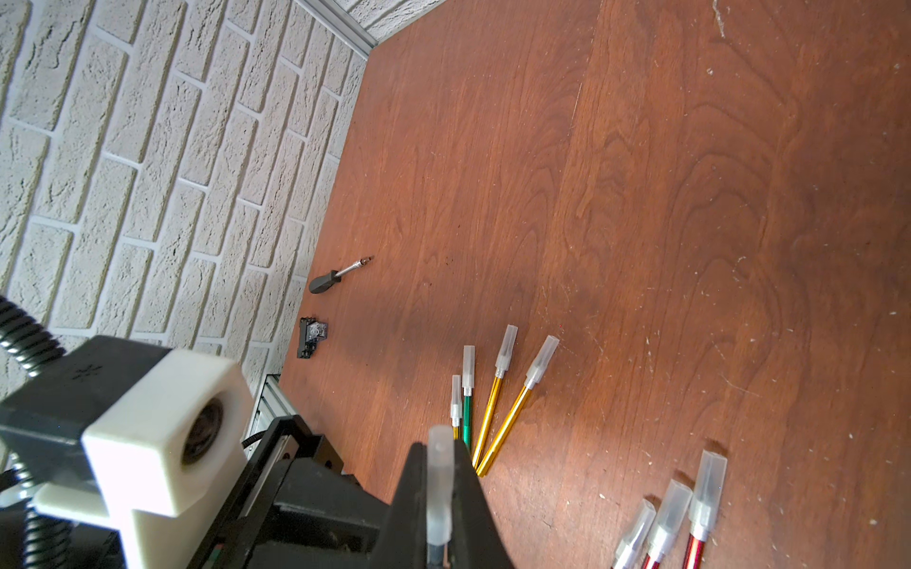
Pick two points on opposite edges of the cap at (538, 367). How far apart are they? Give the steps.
Real size: about 4.9 cm
Edges: (527, 388), (555, 337)
Size in pixels = sqrt((555 - 527)^2 + (388 - 337)^2) = 58 px
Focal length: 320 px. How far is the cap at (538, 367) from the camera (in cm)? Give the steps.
Distance from the camera = focal length * real size / size in pixels = 320 * 4.9 / 58 = 27.0 cm
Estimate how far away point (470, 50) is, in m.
0.450
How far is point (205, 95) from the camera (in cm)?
55.6
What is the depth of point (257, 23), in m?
0.594
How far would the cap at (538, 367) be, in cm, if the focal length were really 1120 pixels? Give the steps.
Distance from the camera = focal length * real size / size in pixels = 1120 * 4.9 / 58 = 94.6 cm
